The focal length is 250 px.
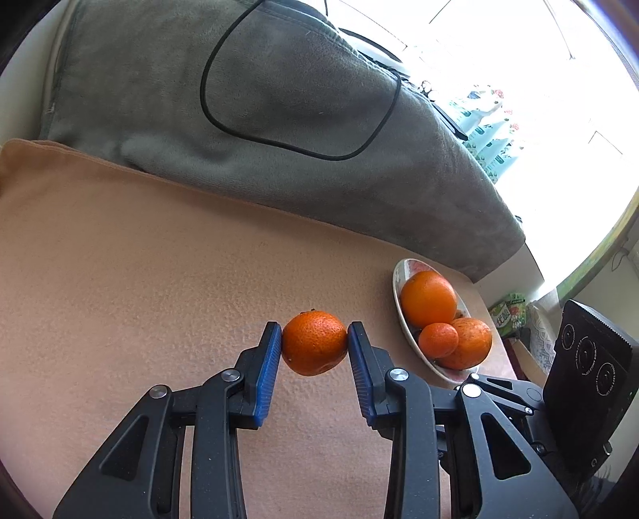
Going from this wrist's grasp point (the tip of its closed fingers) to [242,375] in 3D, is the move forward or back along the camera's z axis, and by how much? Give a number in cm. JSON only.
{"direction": "back", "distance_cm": 5.1}

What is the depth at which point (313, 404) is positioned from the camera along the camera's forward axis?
0.154 metres

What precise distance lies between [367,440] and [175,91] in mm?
320

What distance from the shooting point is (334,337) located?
117mm

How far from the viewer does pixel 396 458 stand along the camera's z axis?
0.047 metres

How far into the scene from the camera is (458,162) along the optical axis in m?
0.240

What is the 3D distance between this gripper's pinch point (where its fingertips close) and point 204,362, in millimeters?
74

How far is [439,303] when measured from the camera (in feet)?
0.761

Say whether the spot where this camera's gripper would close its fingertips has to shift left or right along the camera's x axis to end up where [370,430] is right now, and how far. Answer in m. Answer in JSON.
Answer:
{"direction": "right", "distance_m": 0.044}

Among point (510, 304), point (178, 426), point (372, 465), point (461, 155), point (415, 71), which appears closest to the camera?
point (178, 426)

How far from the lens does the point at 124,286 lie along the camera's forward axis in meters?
0.128

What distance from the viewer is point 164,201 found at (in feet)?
0.610

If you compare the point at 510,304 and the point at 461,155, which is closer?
the point at 461,155

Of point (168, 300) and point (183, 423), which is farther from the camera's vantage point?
point (168, 300)

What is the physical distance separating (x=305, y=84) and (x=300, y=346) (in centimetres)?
18.5

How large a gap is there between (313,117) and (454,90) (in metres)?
0.449

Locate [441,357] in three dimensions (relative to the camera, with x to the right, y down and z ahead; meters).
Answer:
(0.122, 0.089, 0.203)

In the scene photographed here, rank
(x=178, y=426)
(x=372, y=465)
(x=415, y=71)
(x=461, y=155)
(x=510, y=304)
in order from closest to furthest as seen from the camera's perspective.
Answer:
(x=178, y=426) → (x=372, y=465) → (x=461, y=155) → (x=415, y=71) → (x=510, y=304)

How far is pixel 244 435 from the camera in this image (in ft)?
0.384

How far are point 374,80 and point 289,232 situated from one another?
0.175 metres

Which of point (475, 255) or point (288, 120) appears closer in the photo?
point (288, 120)

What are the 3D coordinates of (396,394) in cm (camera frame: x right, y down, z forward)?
(2.8, 4.4, 7.2)

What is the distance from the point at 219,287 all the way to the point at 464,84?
1.992ft

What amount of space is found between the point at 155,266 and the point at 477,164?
37.8cm

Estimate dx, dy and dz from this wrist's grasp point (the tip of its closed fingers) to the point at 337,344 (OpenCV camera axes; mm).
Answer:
(11, 4, -14)

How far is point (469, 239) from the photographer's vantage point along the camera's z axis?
0.374m

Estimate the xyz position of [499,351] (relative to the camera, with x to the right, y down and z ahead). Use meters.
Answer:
(0.380, 0.178, 0.379)
